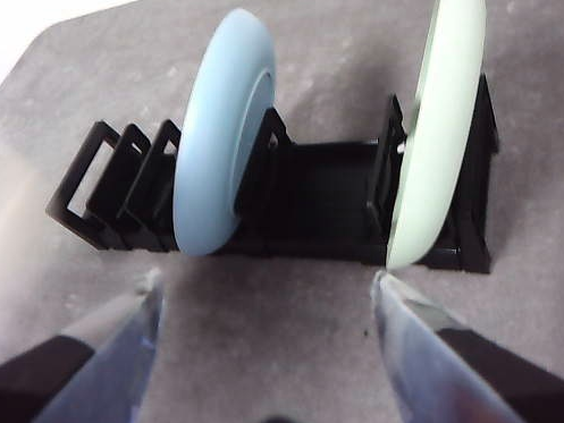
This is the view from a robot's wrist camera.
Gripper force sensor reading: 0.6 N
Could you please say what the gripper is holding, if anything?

Nothing

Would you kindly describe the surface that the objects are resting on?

They are resting on a mottled grey surface.

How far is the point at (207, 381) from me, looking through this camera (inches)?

Approximately 16.3 inches

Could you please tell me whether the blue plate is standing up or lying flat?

The blue plate is standing upright on its edge.

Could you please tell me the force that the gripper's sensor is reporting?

0.6 N

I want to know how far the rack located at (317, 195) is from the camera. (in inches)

Approximately 18.2 inches

